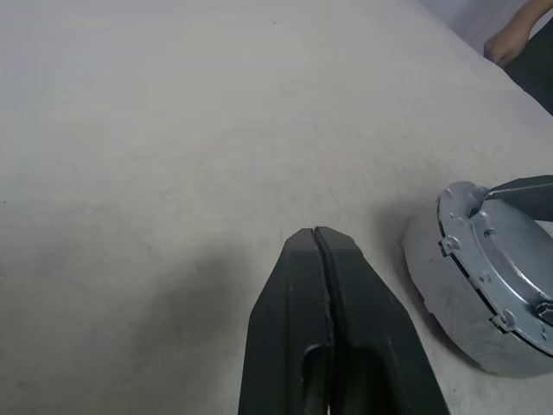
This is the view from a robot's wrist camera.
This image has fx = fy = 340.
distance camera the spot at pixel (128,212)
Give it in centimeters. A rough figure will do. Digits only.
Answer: 13
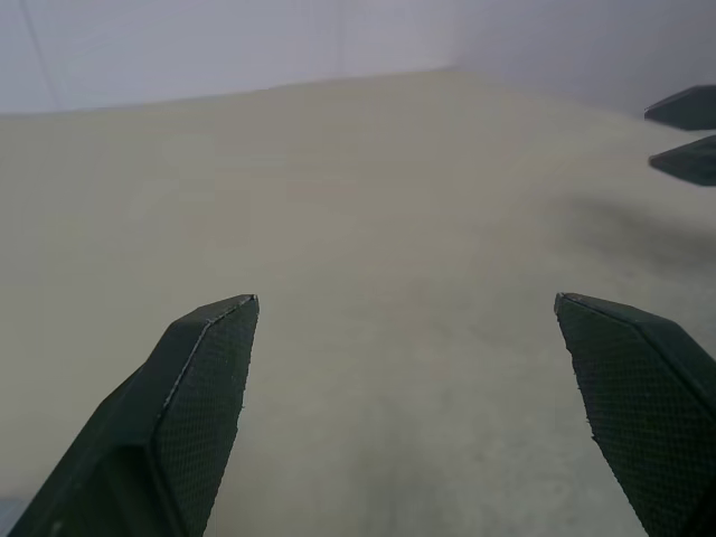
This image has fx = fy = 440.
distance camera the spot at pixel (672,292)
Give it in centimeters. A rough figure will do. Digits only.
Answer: 24
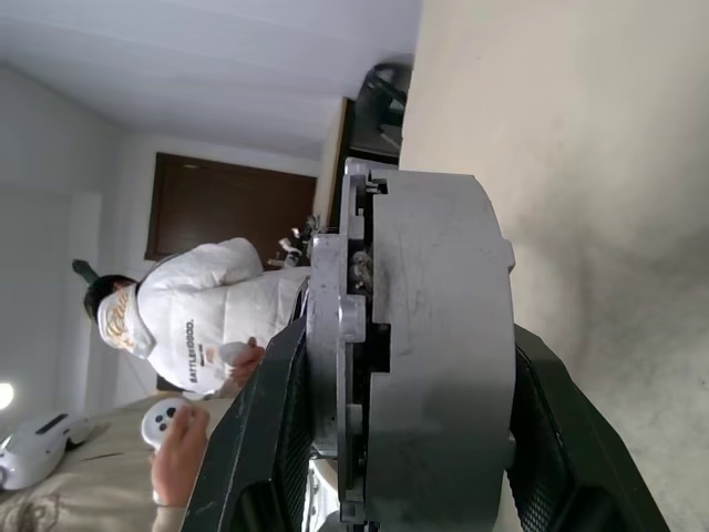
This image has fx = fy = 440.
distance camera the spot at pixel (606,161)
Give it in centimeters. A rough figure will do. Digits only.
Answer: 21
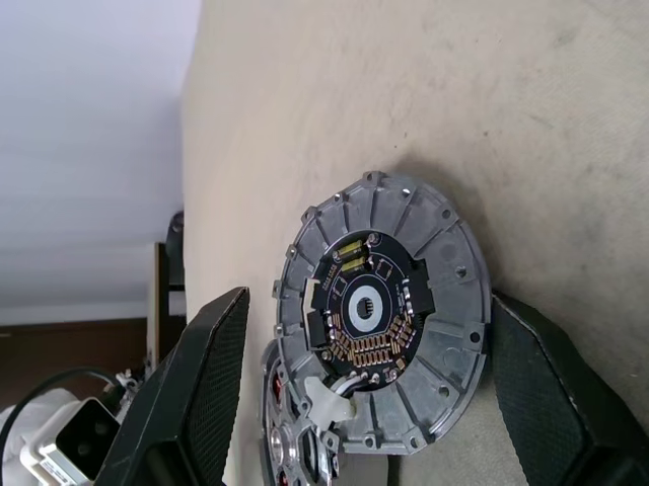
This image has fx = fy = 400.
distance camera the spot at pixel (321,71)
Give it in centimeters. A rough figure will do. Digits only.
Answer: 20
